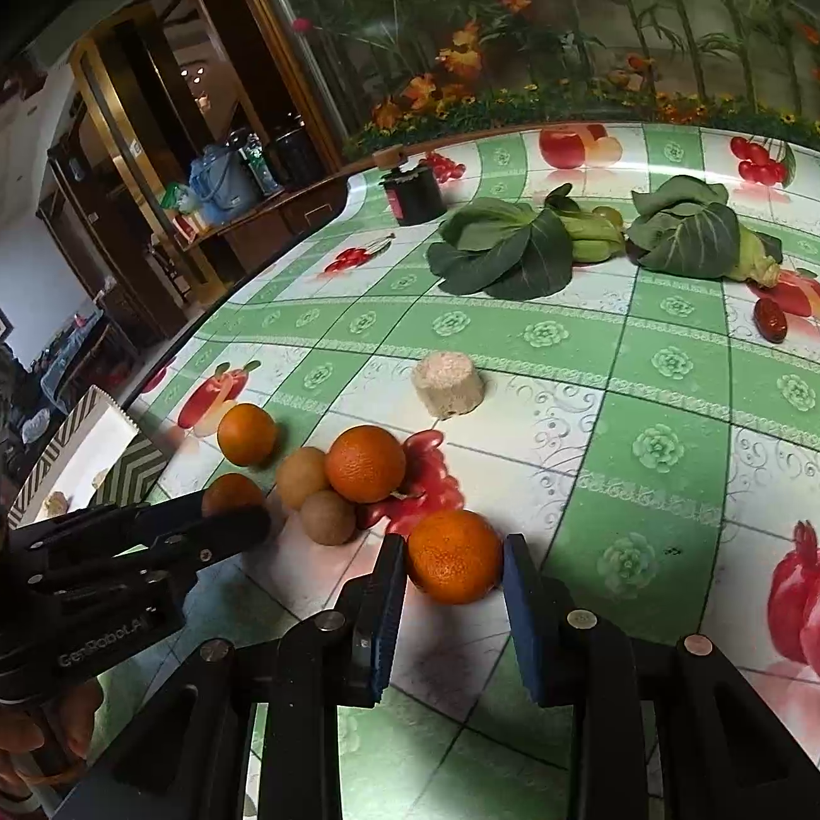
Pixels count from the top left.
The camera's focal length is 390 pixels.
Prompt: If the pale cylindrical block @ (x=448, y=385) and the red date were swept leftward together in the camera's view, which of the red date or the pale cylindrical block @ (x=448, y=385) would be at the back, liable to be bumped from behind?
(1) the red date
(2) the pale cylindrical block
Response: 1

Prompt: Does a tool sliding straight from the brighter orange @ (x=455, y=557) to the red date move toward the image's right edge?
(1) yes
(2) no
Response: 1

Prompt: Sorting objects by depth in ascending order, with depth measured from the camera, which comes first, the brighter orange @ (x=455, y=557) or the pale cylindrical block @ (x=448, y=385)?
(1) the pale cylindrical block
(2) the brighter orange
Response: 2

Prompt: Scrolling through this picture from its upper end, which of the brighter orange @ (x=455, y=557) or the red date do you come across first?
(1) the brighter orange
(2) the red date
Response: 2

